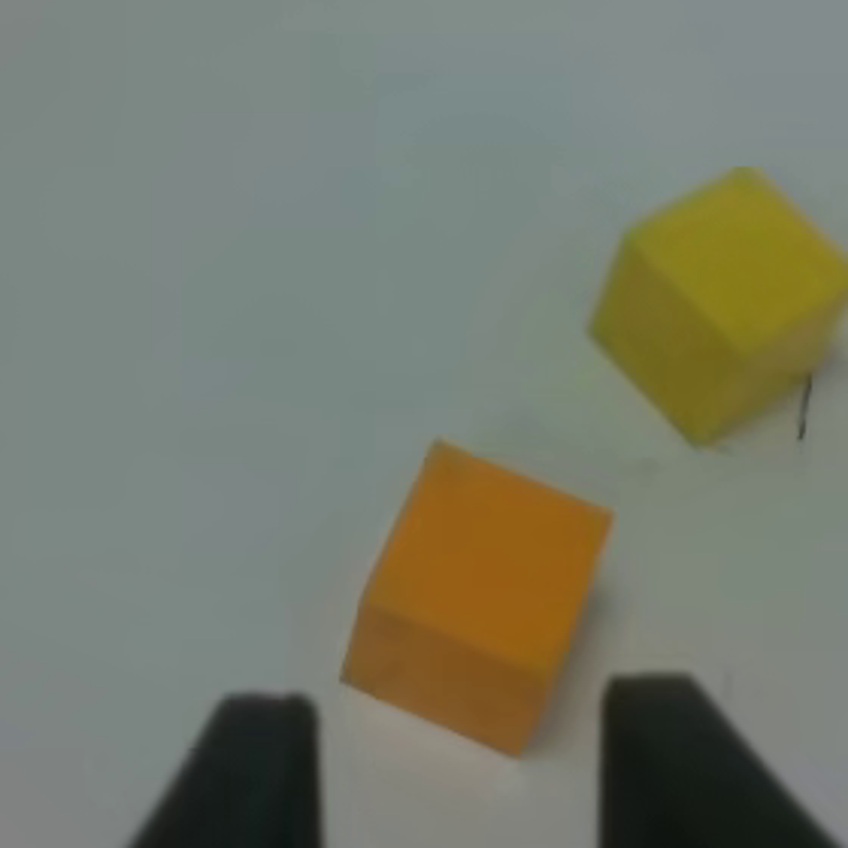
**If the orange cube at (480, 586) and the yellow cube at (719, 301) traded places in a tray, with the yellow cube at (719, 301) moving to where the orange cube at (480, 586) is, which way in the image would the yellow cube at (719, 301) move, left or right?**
left

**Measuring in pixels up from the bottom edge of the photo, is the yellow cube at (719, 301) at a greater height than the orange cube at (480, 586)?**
yes

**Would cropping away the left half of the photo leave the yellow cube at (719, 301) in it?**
yes

